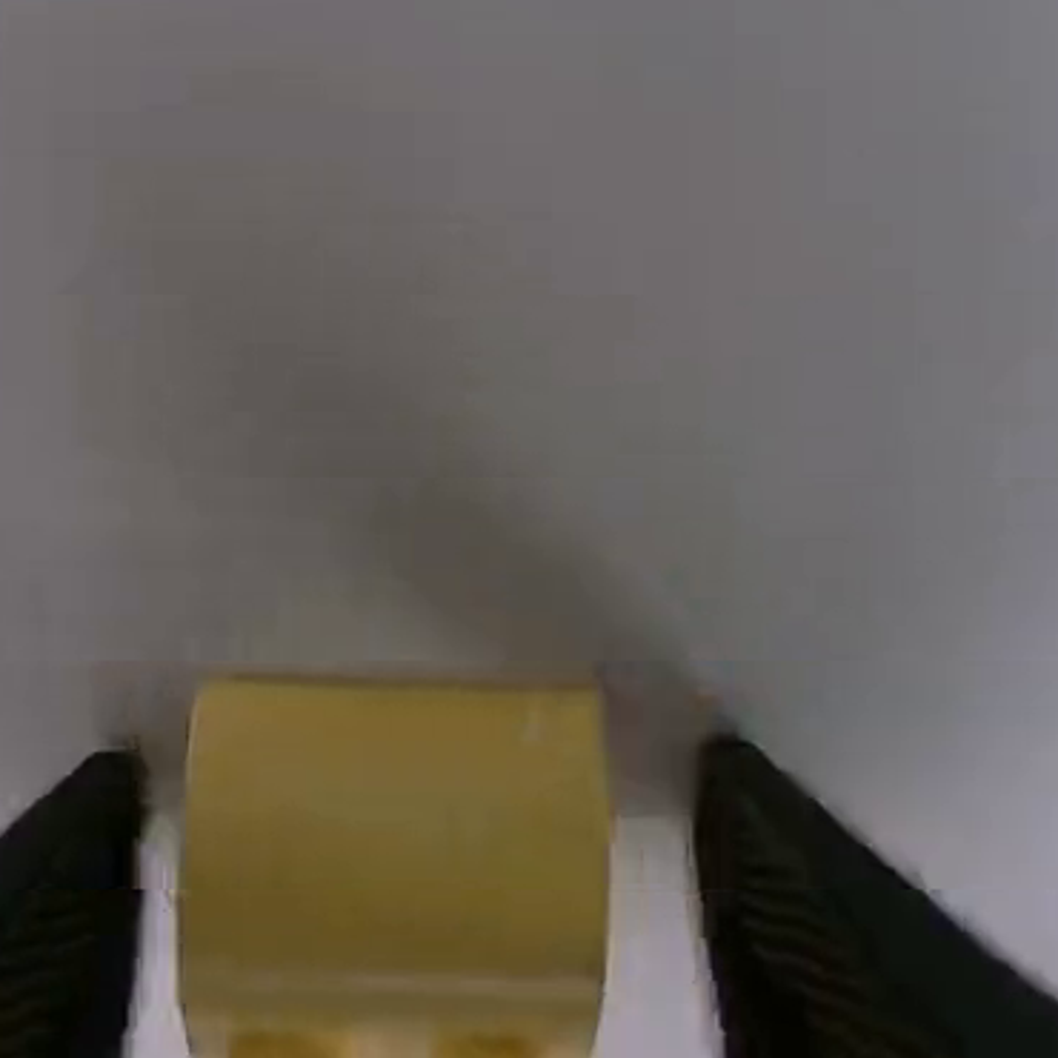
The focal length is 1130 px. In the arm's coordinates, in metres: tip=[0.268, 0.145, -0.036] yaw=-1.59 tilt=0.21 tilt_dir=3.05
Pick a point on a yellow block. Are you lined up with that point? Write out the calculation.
Yellow block: at (393, 859)
Going straight down, the gripper lands at: (426, 810)
Offset right in the picture ≈ -0.002 m
Offset up in the picture ≈ 0.013 m, ignoring height (the point only appears below the landing spot because of the viewpoint)
Picture right, in the arm's axes = (cos(yaw), sin(yaw)) = (cos(-1.59), sin(-1.59)) = (-0.019, -1.000)
Picture up, in the arm's axes = (-sin(yaw), cos(yaw)) = (1.000, -0.019)
Move = offset right * picture right + offset up * picture up = -0.002 * (-0.019, -1.000) + 0.013 * (1.000, -0.019) = (0.013, 0.002) m
New position = tip + move = (0.268, 0.145) + (0.013, 0.002) = (0.281, 0.147) m
Length of the move = sqrt(0.013^2 + 0.002^2) = 0.013 m
Lined up (within 0.02 m)? 0.013 < 0.02, so yes
